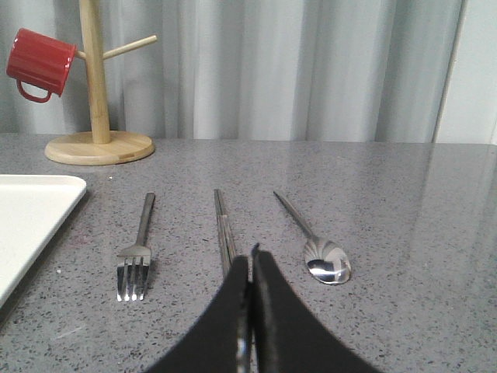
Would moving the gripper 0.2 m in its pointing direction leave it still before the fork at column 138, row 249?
no
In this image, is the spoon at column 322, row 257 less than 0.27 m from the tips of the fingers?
yes
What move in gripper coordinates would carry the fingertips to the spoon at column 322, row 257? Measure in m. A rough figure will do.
It's 0.06 m right, 0.10 m down and 0.17 m forward in the gripper's frame.
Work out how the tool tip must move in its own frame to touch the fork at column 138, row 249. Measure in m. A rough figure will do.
The fingertips will meet the fork at column 138, row 249 after a gripper-frame move of 0.09 m left, 0.09 m down and 0.17 m forward.
